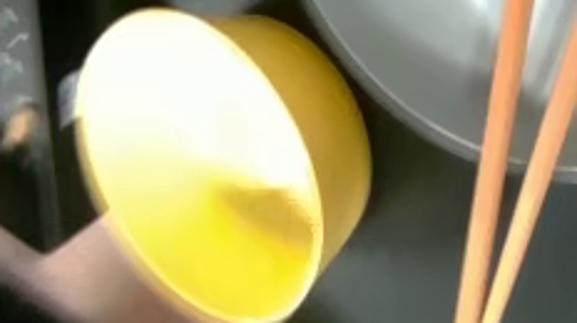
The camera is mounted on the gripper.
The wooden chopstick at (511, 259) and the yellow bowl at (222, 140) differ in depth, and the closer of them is the wooden chopstick.
